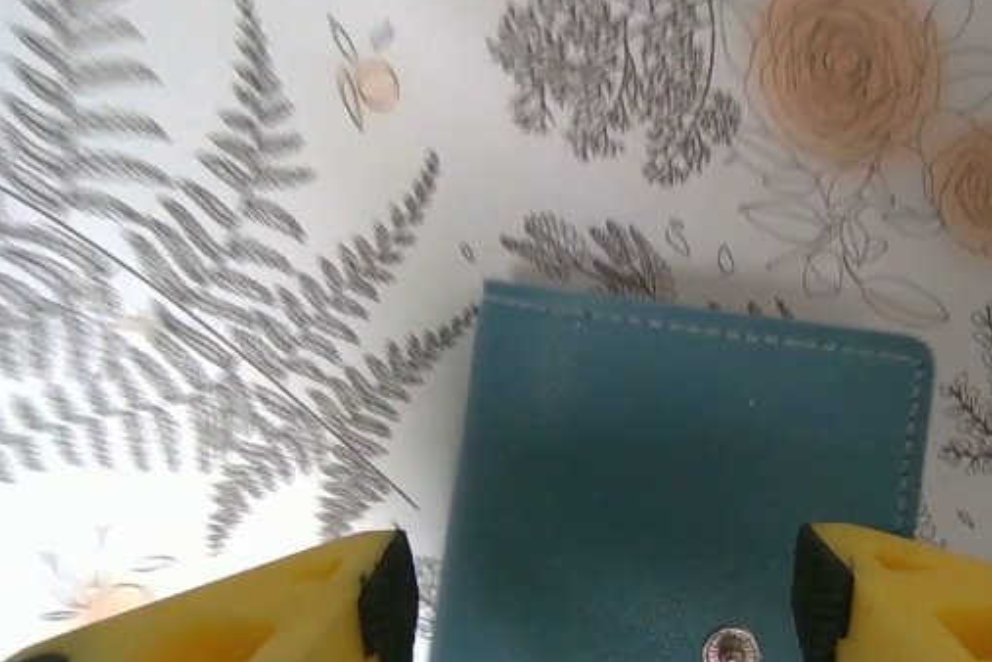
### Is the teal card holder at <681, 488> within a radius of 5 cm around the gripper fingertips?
yes

